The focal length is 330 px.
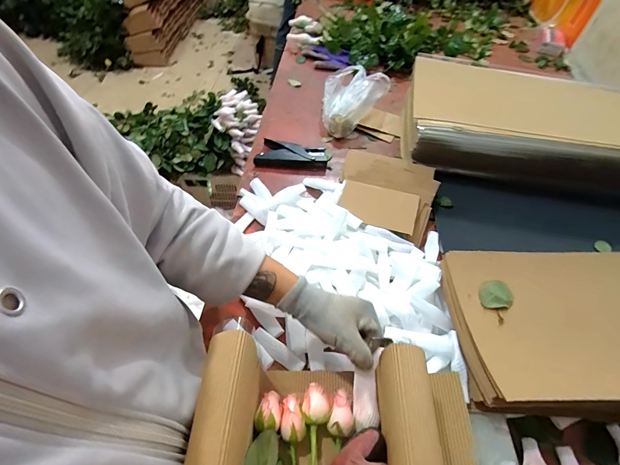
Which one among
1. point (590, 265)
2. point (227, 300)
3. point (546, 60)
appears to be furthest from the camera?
point (546, 60)

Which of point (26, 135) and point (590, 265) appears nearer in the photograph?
point (26, 135)

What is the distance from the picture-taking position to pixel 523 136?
2.092 feet

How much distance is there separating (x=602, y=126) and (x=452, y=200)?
469 mm

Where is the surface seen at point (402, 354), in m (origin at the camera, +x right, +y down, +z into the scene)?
(0.088, 0.116, 0.317)

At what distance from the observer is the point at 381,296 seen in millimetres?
508

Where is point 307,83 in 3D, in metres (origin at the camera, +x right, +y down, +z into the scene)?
(-0.007, -0.432, 0.964)

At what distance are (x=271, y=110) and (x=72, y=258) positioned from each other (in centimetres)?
75.3

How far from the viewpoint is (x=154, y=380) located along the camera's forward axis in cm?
27.9

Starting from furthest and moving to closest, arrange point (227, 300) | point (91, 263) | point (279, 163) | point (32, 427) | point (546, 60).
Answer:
point (546, 60), point (279, 163), point (227, 300), point (91, 263), point (32, 427)

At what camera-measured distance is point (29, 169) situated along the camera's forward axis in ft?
0.633

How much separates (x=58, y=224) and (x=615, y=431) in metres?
0.647

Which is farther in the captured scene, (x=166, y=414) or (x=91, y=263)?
(x=166, y=414)

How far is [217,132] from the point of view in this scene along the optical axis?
132.7cm

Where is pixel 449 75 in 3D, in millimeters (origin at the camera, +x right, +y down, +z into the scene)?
(344, -388, 825)

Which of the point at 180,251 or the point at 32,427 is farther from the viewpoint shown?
the point at 180,251

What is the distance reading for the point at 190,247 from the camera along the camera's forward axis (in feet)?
1.210

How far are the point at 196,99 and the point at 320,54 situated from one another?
1768mm

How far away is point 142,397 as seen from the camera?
0.258 meters

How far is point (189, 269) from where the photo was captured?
1.207 ft

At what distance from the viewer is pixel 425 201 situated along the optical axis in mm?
628

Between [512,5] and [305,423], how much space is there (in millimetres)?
1891

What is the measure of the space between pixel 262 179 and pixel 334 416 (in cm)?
48.7
